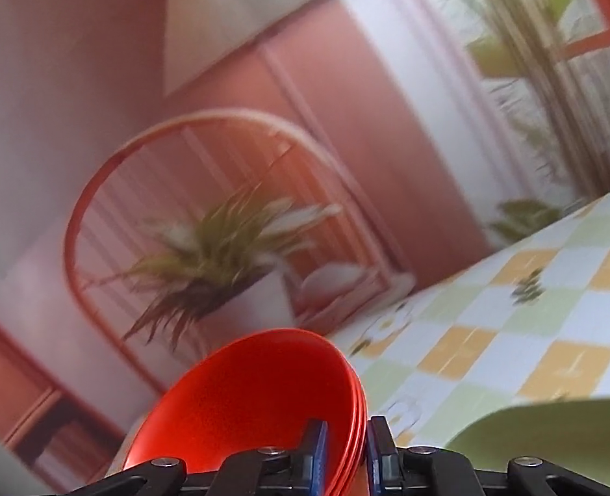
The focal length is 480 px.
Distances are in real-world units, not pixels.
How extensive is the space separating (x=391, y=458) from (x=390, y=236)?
0.540 m

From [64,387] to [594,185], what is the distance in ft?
2.791

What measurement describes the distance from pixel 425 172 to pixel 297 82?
0.191 meters

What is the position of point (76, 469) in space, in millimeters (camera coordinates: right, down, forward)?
(-428, 388, 756)

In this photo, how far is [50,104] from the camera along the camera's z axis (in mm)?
539

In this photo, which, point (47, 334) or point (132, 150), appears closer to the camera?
point (132, 150)

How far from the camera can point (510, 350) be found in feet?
1.141

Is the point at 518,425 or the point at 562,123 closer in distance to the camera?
the point at 518,425

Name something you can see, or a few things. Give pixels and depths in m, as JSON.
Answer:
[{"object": "green bowl", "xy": [594, 452], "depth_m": 0.198}]

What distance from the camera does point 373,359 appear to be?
45.8cm

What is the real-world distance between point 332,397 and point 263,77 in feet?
1.486

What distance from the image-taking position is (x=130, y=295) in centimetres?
64.9

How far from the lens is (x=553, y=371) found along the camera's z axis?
299 millimetres

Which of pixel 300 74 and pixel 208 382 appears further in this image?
pixel 300 74

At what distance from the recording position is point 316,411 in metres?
0.179

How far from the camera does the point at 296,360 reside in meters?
0.188

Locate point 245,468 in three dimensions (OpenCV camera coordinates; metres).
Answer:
(-0.012, 0.043, 0.088)

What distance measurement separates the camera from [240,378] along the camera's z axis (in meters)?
0.199
